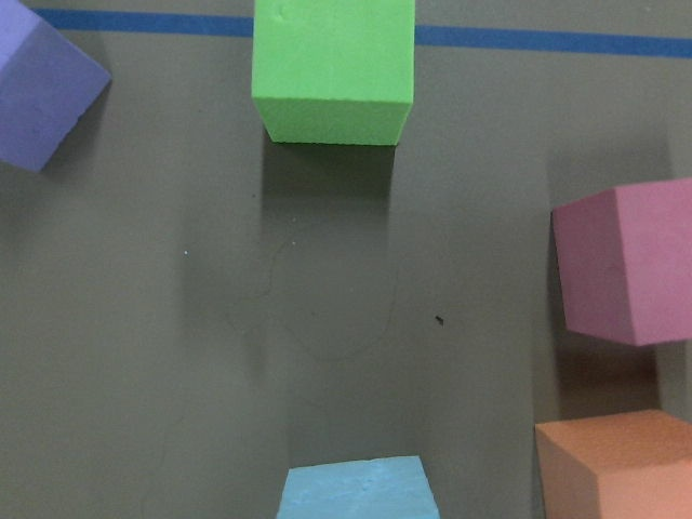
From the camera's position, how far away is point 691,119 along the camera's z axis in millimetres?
243

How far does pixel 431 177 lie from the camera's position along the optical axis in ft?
0.796

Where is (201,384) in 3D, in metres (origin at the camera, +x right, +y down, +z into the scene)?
(-0.069, 0.061, 0.239)

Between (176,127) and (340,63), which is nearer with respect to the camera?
(340,63)

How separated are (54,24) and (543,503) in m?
0.334

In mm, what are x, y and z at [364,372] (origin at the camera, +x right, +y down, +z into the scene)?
(9, 55, 240)

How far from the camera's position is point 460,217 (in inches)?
9.53

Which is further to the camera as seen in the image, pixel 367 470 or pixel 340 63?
pixel 367 470

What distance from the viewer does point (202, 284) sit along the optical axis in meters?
0.241

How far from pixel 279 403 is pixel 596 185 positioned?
18.6cm

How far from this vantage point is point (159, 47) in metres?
0.246

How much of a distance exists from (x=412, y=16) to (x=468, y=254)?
0.110m

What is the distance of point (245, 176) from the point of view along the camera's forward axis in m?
0.243

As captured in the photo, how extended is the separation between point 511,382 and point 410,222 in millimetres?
91

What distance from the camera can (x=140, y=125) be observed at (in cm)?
24.4

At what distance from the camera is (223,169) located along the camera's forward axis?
0.243 metres

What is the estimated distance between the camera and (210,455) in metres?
0.238

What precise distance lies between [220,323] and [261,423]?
0.052 m

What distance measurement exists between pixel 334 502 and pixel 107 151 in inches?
7.55

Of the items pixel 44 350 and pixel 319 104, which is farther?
pixel 44 350

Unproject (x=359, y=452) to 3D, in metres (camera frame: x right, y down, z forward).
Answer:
(0.006, 0.093, 0.238)
